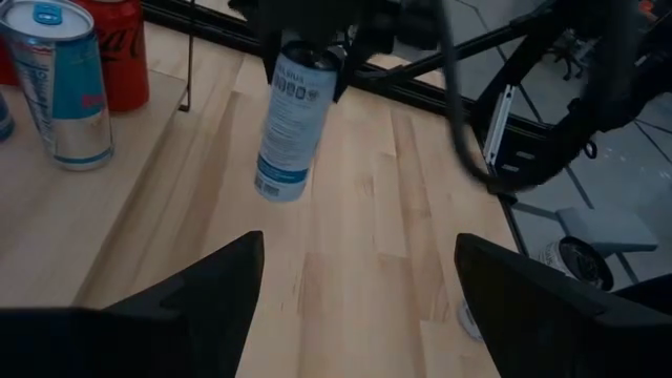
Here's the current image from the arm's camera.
the red can @ (129,30) horizontal offset from tool tip ... left by 0.203 m
Cam view up-or-down from the gripper axis for the red can @ (129,30) ... up
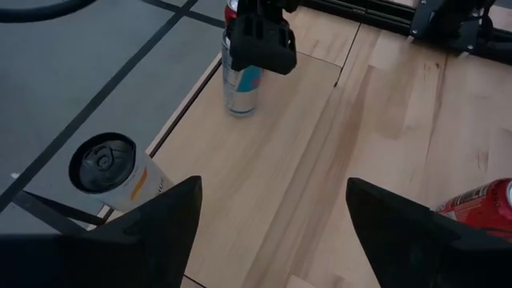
the white can @ (116,174) horizontal offset from tool tip ... left by 0.122 m
Cam view up-or-down from the gripper axis for the red can @ (481,208) ... down
